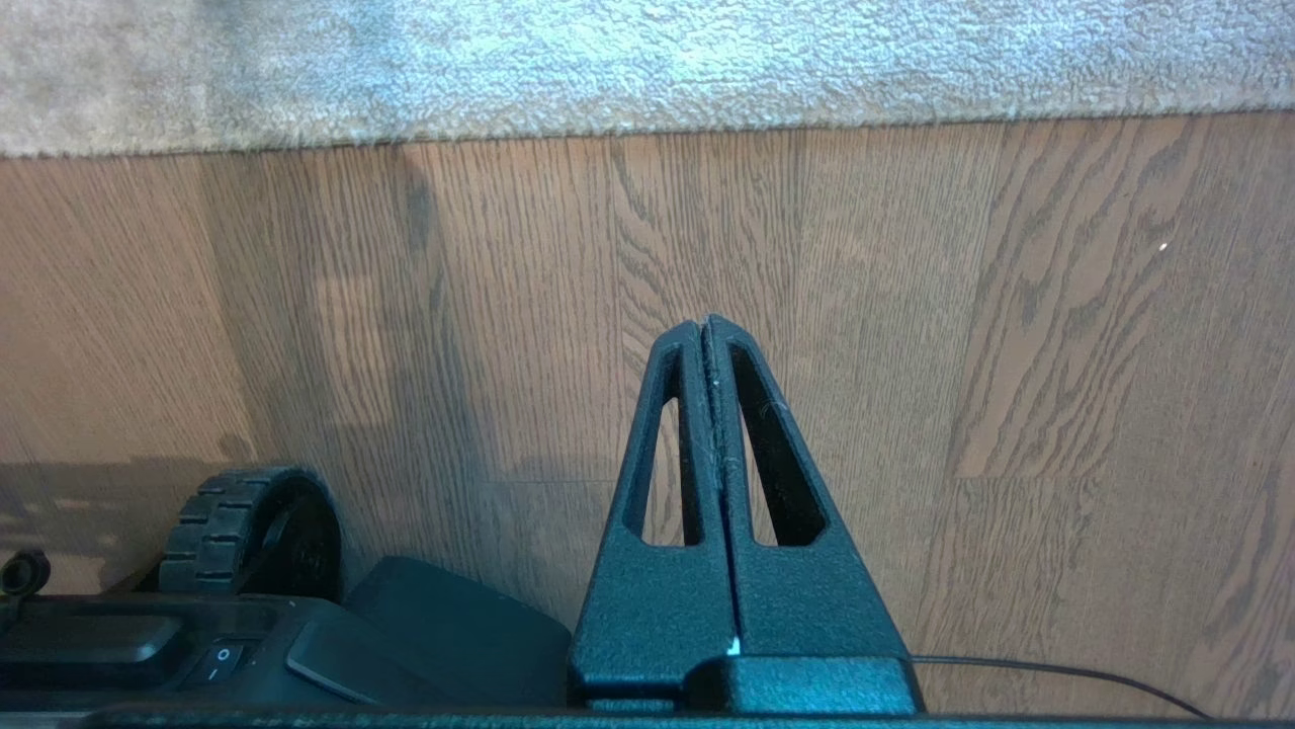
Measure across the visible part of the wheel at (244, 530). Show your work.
Physical span ≈ 11.9 cm
Opposite edges: (174, 528), (338, 534)
Span in pixels = √((338 − 174)² + (534 − 528)²) = 164 px
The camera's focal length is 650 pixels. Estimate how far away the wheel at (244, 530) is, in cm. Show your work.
Distance = focal length × physical span ÷ span in pixels = 650 × 11.9 ÷ 164 = 47.2 cm
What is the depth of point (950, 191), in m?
0.425
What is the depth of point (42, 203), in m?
0.459
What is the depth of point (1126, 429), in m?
0.496
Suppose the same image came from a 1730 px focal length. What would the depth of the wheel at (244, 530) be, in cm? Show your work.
Distance = focal length × physical span ÷ span in pixels = 1730 × 11.9 ÷ 164 = 125.5 cm
